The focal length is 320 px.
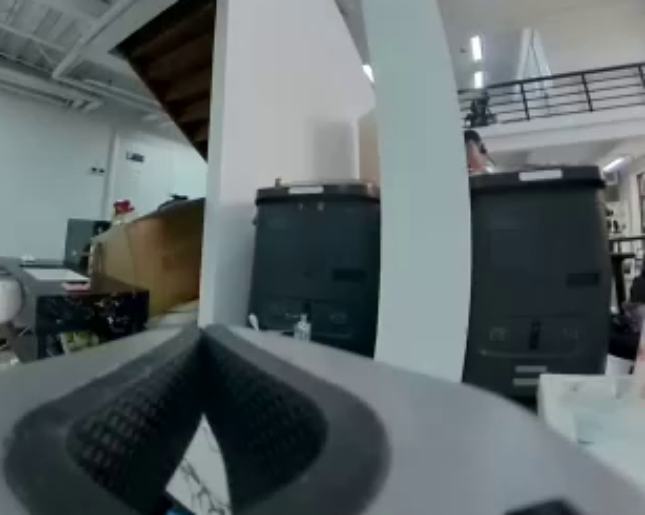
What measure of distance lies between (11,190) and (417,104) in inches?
150.12

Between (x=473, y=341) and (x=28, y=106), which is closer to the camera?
(x=473, y=341)

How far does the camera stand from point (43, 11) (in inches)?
54.64

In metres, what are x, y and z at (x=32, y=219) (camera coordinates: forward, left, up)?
(2.525, 3.125, 0.232)

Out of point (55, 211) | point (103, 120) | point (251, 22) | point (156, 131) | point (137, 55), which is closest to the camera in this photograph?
point (251, 22)

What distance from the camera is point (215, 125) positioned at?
1.380m

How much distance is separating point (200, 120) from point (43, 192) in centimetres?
208.7

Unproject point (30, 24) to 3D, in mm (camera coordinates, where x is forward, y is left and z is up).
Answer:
(1472, 2497, 2023)

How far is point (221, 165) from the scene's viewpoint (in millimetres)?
1372

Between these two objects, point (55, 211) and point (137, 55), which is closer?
point (137, 55)

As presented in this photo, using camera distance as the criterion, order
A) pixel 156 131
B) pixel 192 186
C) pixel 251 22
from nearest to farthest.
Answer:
pixel 251 22, pixel 156 131, pixel 192 186

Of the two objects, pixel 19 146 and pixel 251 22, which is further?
pixel 19 146

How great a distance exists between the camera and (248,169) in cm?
155.4

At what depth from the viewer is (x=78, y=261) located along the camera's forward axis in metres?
1.612

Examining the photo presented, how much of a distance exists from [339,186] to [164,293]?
0.970 m

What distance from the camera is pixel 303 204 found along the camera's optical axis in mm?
1242

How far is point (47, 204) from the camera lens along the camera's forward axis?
2.653 m

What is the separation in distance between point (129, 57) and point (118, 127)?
1.635 meters

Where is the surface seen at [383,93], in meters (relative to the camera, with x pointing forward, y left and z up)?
(0.825, -0.190, 0.429)

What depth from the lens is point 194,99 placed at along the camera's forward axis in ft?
8.577

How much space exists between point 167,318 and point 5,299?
1.520 m

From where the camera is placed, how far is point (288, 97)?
192.9cm

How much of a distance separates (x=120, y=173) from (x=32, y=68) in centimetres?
179.4
